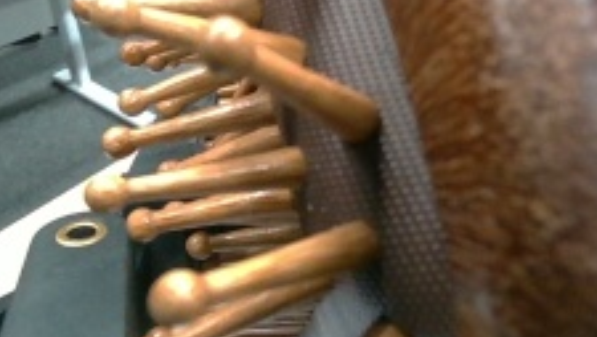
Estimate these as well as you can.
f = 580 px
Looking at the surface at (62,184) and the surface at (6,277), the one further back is the surface at (62,184).
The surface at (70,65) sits 1.86 metres from the camera.
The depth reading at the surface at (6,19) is 1.68 metres.
